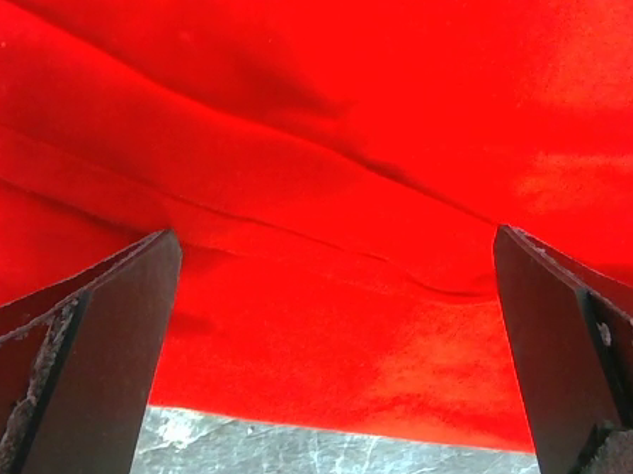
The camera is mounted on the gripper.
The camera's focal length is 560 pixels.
how far from the red cloth near (330,55) are the gripper tips right now

about 0.058 meters

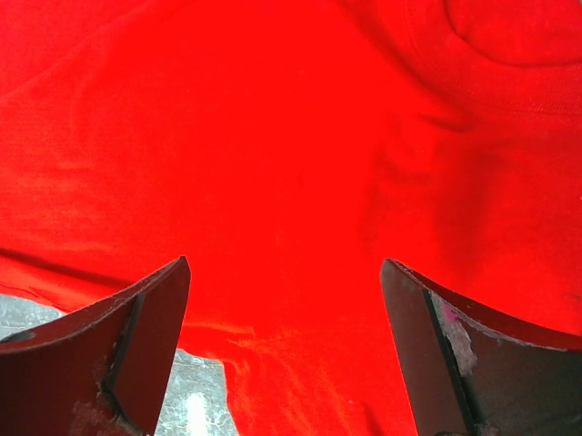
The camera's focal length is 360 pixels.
how far from the red cloth near (287,144) are the gripper tips right now

about 0.091 meters

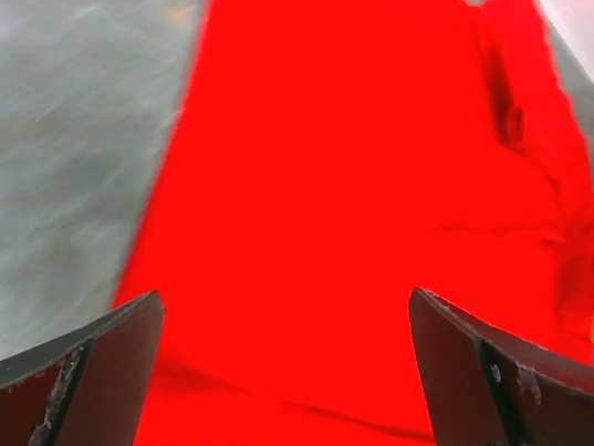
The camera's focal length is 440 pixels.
how far from the red cloth near (367,152) are the gripper tips right now

about 0.200 meters

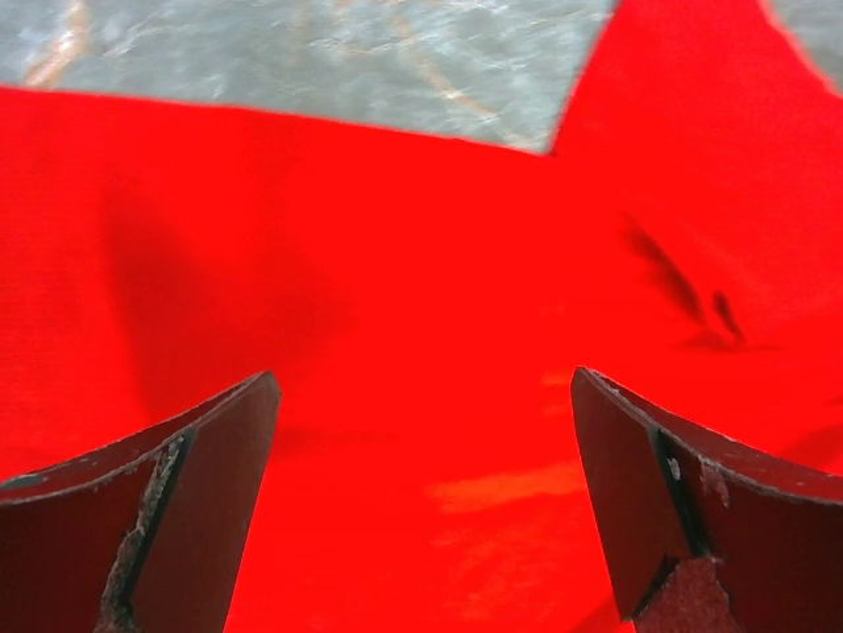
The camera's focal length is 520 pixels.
how far from the red cloth near (423,284) are the gripper tips right now

about 0.053 meters

